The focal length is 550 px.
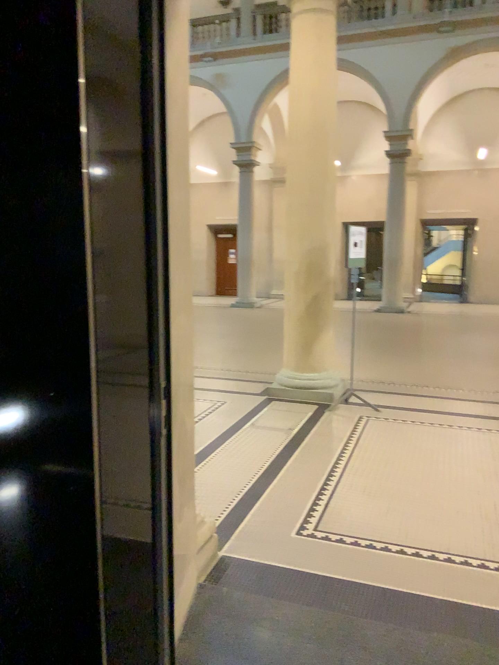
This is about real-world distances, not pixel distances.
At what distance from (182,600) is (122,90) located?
1997mm

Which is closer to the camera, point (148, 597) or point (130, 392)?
point (130, 392)

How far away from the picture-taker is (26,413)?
61.5 inches

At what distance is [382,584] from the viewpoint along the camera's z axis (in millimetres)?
2564

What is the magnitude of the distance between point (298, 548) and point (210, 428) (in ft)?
6.77

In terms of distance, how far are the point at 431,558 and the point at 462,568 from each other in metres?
0.15

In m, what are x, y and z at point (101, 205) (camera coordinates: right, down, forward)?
(-0.41, -0.33, 1.54)

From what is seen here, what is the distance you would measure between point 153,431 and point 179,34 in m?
1.47

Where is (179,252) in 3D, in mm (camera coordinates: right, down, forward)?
(-279, -296, 2230)

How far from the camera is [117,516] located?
9.93 ft

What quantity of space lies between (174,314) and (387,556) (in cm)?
168

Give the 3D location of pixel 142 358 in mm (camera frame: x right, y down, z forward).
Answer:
(-335, 106, 1752)

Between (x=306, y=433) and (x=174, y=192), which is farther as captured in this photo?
(x=306, y=433)

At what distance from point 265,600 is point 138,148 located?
1.97 meters

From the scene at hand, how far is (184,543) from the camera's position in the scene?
2332 millimetres

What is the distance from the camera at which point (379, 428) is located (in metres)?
4.84

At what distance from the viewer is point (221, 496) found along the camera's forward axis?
11.5 ft

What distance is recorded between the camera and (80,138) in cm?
142

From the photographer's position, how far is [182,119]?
7.16 ft

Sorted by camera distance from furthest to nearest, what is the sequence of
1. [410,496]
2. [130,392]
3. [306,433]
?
[306,433] → [410,496] → [130,392]

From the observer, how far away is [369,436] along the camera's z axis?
4625 mm

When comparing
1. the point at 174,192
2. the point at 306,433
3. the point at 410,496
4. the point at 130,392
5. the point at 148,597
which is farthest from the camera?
the point at 306,433

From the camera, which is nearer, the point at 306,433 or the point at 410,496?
the point at 410,496
